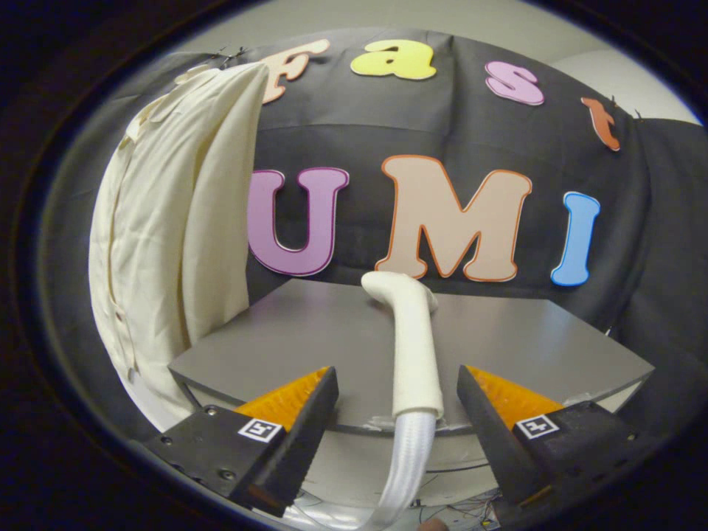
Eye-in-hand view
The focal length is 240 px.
What's the range from the camera to the grey table near (551, 346)? -> Around 21.0cm.
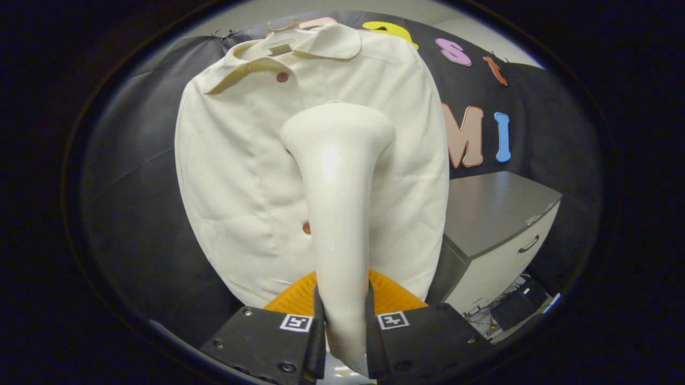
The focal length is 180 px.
What's the range from the camera to the white garment steamer near (338, 214)? -> Around 9.8cm.
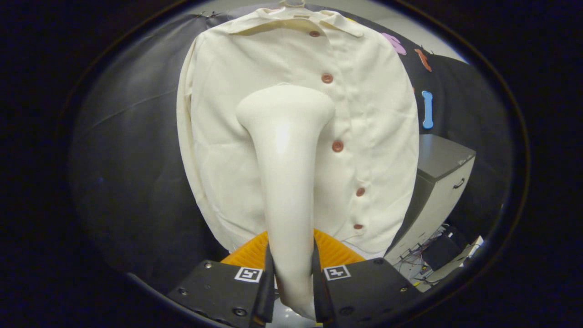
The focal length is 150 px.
What's the range from the camera to the shirt near (227, 136)? -> Around 16.1cm.
